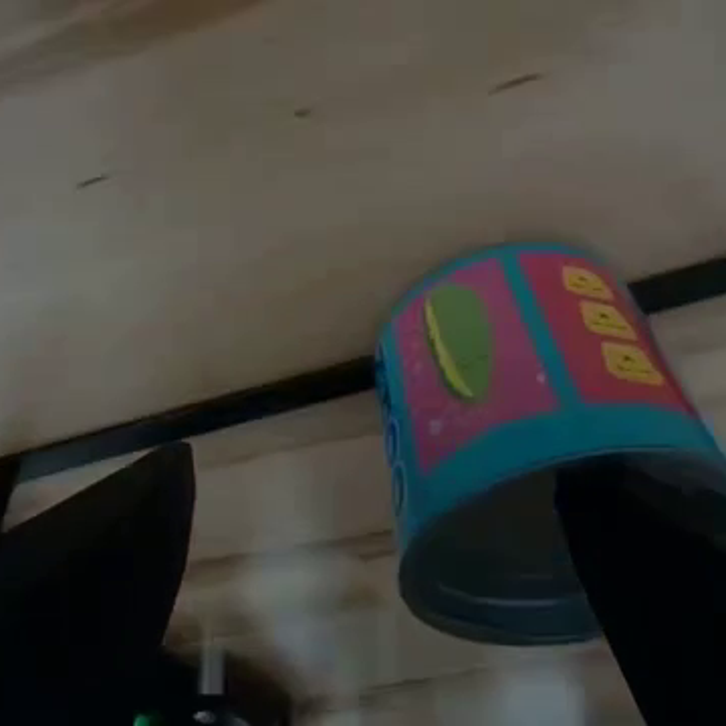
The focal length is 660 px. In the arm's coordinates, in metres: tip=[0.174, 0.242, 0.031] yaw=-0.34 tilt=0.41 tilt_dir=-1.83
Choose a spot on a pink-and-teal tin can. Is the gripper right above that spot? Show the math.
Pink-and-teal tin can: at (539, 432)
Spot straight below the gripper: (375, 351)
Offset right in the picture ≈ 0.022 m
Offset up in the picture ≈ 0.012 m, ignoring height (the point only appears below the landing spot because of the viewpoint)
Picture right, in the arm's axes = (cos(yaw), sin(yaw)) = (cos(-0.34), sin(-0.34)) = (0.943, -0.333)
Picture up, in the arm's axes = (-sin(yaw), cos(yaw)) = (0.333, 0.943)
Move = offset right * picture right + offset up * picture up = 0.022 * (0.943, -0.333) + 0.012 * (0.333, 0.943) = (0.025, 0.004) m
Target = tip + move = (0.174, 0.242) + (0.025, 0.004) = (0.199, 0.246) m
Length of the move = sqrt(0.025^2 + 0.004^2) = 0.025 m
Lined up (within 0.02 m)? 0.025 >= 0.02, so no
